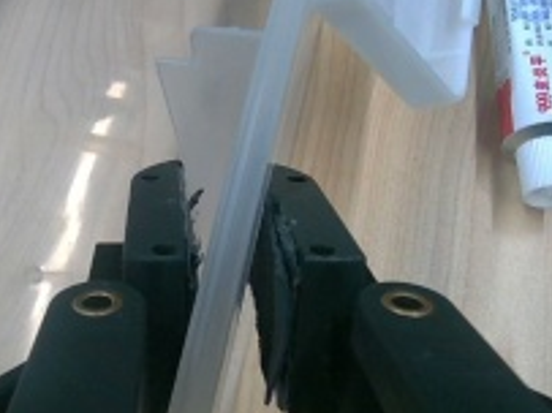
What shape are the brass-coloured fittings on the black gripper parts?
Round rings
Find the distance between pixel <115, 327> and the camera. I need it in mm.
approx. 69 mm
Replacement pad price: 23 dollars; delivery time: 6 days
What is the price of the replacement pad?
23 dollars
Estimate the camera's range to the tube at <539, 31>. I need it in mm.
approx. 197 mm
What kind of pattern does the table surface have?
Wood grain
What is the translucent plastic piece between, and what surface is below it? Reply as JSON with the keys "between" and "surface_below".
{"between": "two black gripper jaws", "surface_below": "wooden tabletop"}
